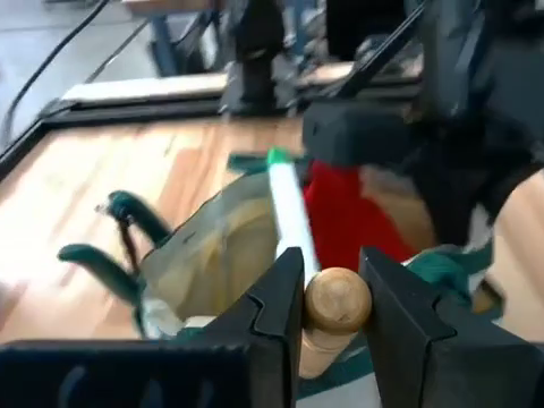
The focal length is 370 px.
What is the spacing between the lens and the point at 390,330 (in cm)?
7.9

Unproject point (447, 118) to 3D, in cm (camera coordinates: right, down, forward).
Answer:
(9.4, -4.6, 19.0)

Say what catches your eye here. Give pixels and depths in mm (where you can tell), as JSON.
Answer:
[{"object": "white-and-green rod", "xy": [289, 204]}, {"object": "wooden handle", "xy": [337, 299], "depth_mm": 85}]

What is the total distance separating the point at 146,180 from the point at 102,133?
0.610ft

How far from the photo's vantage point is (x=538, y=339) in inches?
11.13

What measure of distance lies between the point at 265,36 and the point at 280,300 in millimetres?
522

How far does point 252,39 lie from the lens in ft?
1.715

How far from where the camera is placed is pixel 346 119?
17.4 cm

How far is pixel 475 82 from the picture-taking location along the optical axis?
7.09 inches

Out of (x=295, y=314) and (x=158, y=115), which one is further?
(x=158, y=115)

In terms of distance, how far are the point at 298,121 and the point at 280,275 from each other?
53.9 cm

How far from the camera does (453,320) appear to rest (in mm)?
62

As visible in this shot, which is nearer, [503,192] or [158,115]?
[503,192]

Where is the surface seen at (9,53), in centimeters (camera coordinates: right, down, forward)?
(-264.4, -151.8, 388.5)

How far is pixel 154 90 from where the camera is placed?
71.9 centimetres

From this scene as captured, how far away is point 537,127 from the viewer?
14.7cm

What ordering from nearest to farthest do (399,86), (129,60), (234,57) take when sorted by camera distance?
(234,57) → (399,86) → (129,60)

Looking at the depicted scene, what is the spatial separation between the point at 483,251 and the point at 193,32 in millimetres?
2046
